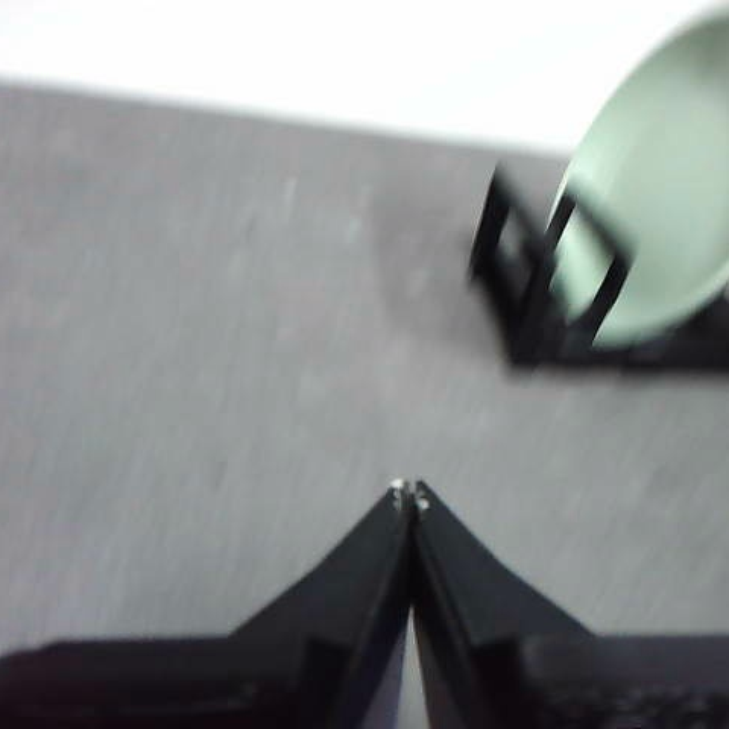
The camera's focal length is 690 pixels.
Question: Determine the axial distance between the fingertips and the rack at (550, 304).
Answer: Roughly 27.7 cm.

Question: Is the rack at (550, 304) left or right of the robot hand?
Answer: Right.

